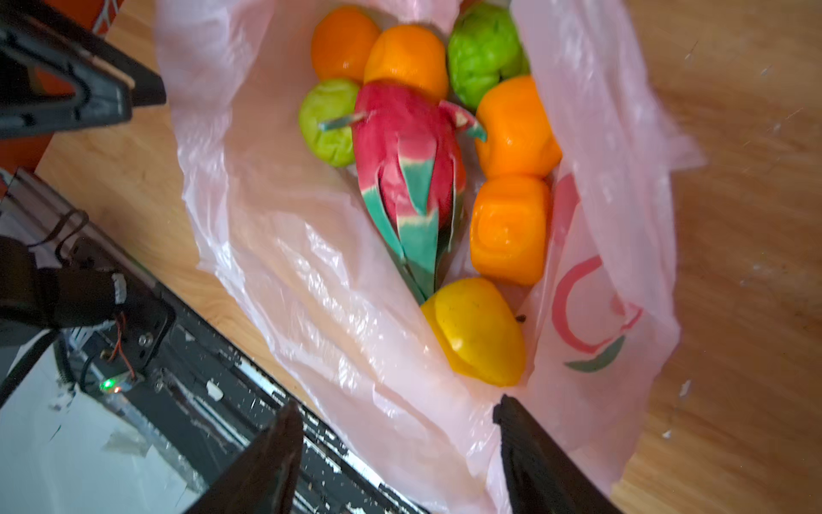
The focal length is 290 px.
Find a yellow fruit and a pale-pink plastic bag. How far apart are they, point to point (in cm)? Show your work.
Yellow fruit: pixel (469, 316), depth ≈ 18.1 cm
Pale-pink plastic bag: pixel (289, 241), depth ≈ 19.2 cm
Offset across the image ≈ 12.5 cm
Depth offset = 19.2 - 18.1 = 1.1 cm
Straight-line distance = √(offset across the image² + depth offset²) = √(12.5² + 1.1²) = 12.5 cm
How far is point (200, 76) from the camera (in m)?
0.163
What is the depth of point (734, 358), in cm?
20.2
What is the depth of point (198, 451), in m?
0.301
